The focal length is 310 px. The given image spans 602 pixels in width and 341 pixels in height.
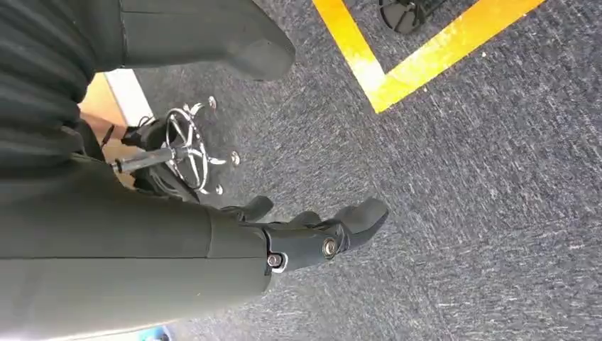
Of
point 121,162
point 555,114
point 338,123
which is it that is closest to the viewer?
point 555,114

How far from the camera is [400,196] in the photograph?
26.38 inches

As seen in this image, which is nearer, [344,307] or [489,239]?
[489,239]

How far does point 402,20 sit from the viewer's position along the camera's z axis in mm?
555

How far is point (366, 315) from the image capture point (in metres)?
0.84

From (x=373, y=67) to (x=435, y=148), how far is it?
0.21 m

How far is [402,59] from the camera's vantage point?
1.924ft

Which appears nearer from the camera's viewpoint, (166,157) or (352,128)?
(352,128)

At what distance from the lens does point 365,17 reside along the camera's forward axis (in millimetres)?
613

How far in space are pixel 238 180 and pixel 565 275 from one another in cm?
88.6

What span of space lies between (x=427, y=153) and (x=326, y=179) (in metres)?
0.27

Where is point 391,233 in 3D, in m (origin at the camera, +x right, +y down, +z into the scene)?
(0.209, 0.141, 0.711)

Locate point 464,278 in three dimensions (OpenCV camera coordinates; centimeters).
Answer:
(33.3, 21.5, 62.2)

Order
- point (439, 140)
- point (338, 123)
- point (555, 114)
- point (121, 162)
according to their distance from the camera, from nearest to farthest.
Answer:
point (555, 114), point (439, 140), point (338, 123), point (121, 162)

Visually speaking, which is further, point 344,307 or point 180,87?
point 180,87

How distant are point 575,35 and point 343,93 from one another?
0.40 m

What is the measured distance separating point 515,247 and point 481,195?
0.350 ft

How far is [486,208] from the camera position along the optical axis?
0.56 metres

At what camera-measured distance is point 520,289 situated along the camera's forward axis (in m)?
0.56

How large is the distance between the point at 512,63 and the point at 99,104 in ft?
5.16

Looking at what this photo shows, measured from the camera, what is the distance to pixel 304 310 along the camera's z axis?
3.370 feet

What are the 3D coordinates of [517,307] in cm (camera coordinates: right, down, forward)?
(40.4, 25.2, 56.7)

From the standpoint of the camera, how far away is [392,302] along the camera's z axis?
0.77 meters
